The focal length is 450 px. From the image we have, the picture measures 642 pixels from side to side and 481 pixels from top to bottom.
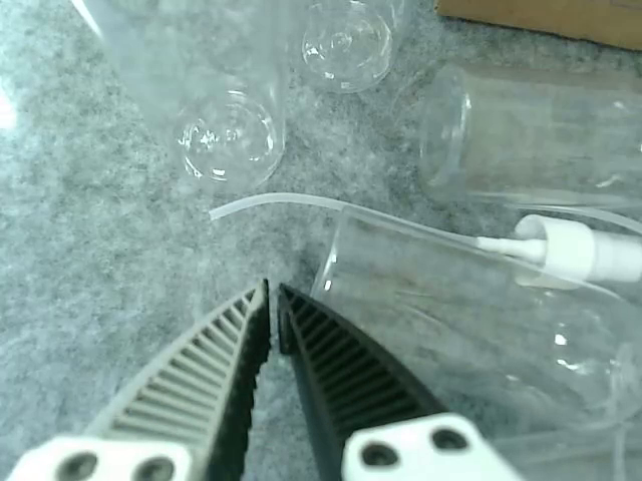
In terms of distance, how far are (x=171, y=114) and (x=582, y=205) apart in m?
0.154

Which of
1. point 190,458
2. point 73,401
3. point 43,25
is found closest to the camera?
point 190,458

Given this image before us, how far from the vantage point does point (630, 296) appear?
0.500ft

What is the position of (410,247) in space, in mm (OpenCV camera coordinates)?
(31, 1, 152)

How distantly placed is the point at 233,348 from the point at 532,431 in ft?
0.324

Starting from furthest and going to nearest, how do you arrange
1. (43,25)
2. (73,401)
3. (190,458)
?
(43,25) > (73,401) > (190,458)

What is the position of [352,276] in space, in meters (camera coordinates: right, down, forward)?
(0.011, 0.011, 0.149)

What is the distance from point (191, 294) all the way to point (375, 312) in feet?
0.202

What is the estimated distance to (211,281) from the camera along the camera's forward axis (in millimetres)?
153

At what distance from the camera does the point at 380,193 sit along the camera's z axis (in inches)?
6.41

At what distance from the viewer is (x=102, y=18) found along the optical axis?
17.9 centimetres

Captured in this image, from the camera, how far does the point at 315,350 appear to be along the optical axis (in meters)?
0.107

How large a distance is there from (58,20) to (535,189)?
0.634 feet

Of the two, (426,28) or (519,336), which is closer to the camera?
(519,336)

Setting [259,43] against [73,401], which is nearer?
[73,401]

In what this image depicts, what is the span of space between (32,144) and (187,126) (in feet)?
0.181

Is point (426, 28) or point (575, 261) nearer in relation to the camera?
point (575, 261)

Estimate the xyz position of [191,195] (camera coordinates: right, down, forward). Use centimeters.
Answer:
(-4.5, -1.7, 16.0)

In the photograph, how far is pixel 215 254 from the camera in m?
0.155

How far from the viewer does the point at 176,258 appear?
0.506 feet

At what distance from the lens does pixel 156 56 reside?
17.5 cm

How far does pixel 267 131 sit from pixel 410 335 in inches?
3.50

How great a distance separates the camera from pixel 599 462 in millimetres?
138
